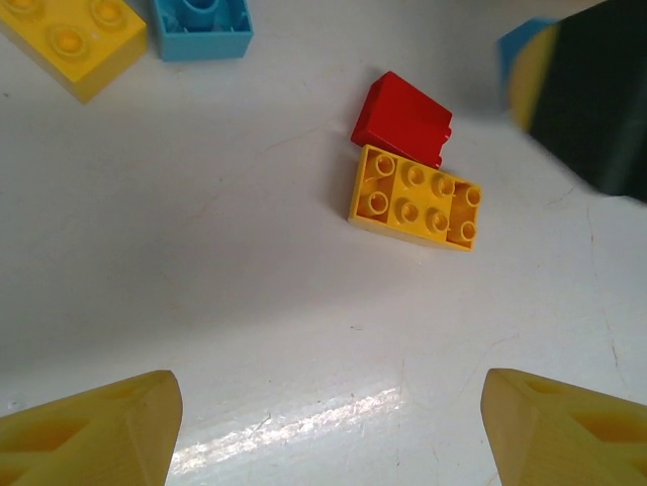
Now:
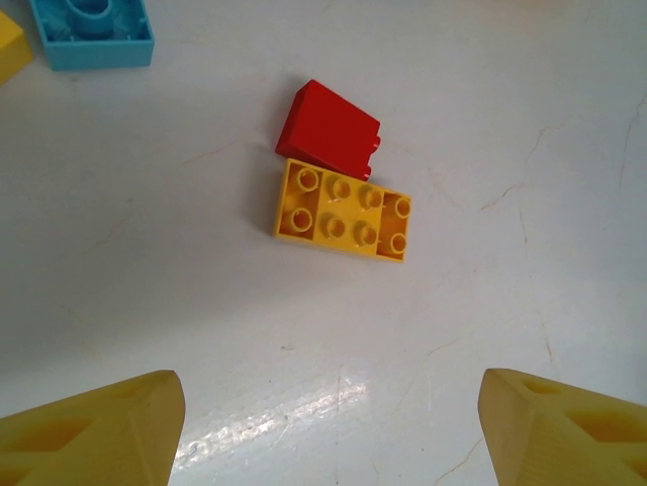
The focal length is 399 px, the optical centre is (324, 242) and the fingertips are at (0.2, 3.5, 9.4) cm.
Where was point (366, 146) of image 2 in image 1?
[438, 136]
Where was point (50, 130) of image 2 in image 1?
[156, 114]
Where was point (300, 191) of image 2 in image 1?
[377, 176]
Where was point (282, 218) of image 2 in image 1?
[359, 201]
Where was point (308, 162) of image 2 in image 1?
[384, 149]
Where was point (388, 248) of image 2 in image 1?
[458, 235]
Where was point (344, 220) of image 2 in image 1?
[418, 206]
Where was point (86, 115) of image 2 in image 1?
[187, 102]
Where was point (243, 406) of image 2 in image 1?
[313, 380]
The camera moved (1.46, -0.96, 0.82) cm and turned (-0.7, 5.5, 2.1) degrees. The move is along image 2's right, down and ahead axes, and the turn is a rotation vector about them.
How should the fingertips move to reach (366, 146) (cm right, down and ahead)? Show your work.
Match in image 1: (438, 136)
Lens distortion: small
Without the rotation = (438, 136) rotated by (0.7, -5.5, -2.1) degrees = (394, 130)
Shift in x = 394 - 366 = 28 px
Pixels from centre = 394 - 324 = 70 px
Depth = (focal length * move right - pixels from centre * move ahead) / shift = (399 * 1.46 - 70 * 0.82) / 28 = (582.54 - 57.4) / 28 = 525.14 / 28 = 18.8 cm
Right of the camera = (x - centre x) * depth / focal length = (366 - 324) * 18.8 / 399 = 2.0 cm
Down from the camera = (y - centre y) * depth / focal length = (146 - 242) * 18.8 / 399 = -4.5 cm
Offset = (right, down, depth) - fingertips = (2.0, -4.5, 18.8) - (0.2, 3.5, 9.4) = (1.8, -8.0, 9.4) cm
Would closing now pinch that exact spot? no
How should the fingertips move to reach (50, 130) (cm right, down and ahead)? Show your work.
Match in image 1: (156, 114)
Lens distortion: small
Without the rotation = (156, 114) rotated by (0.7, -5.5, -2.1) degrees = (103, 110)
Shift in x = 103 - 50 = 53 px
Pixels from centre = 103 - 324 = -221 px
Depth = (focal length * move right - pixels from centre * move ahead) / shift = (399 * 1.46 - (-221) * 0.82) / 53 = (582.54 - (-181.22)) / 53 = 763.76 / 53 = 14.4 cm
Right of the camera = (x - centre x) * depth / focal length = (50 - 324) * 14.4 / 399 = -9.9 cm
Down from the camera = (y - centre y) * depth / focal length = (130 - 242) * 14.4 / 399 = -4.0 cm
Offset = (right, down, depth) - fingertips = (-9.9, -4.0, 14.4) - (0.2, 3.5, 9.4) = (-10.1, -7.5, 5.0) cm
Would closing now pinch that exact spot? no
